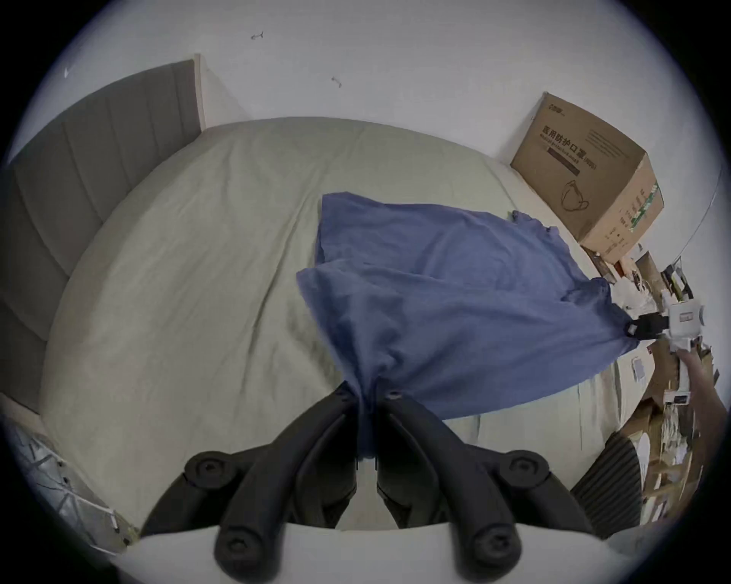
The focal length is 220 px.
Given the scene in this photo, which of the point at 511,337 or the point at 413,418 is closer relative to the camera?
the point at 413,418

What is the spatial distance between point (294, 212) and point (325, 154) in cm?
25.0

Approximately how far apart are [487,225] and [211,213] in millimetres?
492

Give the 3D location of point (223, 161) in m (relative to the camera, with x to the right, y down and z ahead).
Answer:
(-0.345, -0.318, 0.386)

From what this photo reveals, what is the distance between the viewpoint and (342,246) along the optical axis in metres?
0.271

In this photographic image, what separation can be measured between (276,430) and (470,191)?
59.7 cm

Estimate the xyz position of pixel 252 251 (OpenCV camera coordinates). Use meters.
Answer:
(-0.144, -0.053, 0.250)

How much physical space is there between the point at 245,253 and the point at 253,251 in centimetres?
1.1

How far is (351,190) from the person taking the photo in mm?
360

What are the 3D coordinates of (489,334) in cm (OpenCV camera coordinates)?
(14.4, 4.8, 22.3)

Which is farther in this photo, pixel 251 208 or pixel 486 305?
pixel 251 208

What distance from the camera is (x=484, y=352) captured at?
209 mm

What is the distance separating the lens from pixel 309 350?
7.77 inches

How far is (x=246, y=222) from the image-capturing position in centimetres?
27.7

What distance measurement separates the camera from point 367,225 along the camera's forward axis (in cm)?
30.6

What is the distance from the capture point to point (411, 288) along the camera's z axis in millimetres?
237

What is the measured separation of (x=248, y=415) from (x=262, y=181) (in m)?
0.385

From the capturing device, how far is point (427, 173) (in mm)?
469

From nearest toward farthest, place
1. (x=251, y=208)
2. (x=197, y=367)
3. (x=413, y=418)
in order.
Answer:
(x=413, y=418) < (x=197, y=367) < (x=251, y=208)

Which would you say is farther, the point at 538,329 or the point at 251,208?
the point at 251,208

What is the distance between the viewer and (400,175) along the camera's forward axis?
17.01 inches

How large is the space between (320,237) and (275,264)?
7.3 cm

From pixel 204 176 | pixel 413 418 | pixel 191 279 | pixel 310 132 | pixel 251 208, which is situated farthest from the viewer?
pixel 310 132
